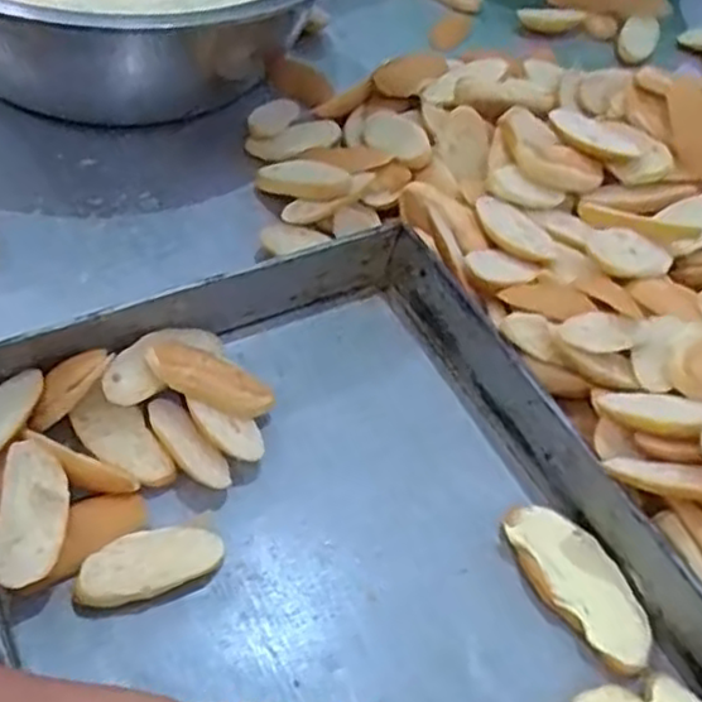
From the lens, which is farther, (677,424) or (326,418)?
(326,418)

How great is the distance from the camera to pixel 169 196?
68.2 cm

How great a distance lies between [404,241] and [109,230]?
0.788ft

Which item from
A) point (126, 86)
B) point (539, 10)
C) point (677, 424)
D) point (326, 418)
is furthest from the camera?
point (539, 10)

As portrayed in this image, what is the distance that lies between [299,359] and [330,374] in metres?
0.025

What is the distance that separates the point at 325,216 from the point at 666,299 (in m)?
0.264

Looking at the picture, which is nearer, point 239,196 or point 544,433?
point 544,433

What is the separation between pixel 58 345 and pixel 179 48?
303 millimetres

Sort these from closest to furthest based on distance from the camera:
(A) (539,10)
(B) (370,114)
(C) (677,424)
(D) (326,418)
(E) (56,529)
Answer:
(E) (56,529), (C) (677,424), (D) (326,418), (B) (370,114), (A) (539,10)

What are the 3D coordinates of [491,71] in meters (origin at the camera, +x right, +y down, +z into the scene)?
(0.130, -0.266, 0.790)

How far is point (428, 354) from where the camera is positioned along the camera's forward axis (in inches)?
24.64

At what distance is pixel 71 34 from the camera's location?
61.9 cm

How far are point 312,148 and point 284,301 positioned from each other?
0.644 ft

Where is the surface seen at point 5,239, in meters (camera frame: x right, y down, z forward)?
(-0.283, -0.092, 0.627)

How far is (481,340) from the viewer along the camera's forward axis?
1.891 ft

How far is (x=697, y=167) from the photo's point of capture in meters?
0.744

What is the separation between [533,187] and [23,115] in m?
0.458

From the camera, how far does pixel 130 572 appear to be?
18.41 inches

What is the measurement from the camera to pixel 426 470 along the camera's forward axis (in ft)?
1.892

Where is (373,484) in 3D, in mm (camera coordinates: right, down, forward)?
(13, 91, 561)

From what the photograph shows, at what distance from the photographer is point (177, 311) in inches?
21.86

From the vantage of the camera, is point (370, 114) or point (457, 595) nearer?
point (457, 595)

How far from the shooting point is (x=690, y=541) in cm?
50.6
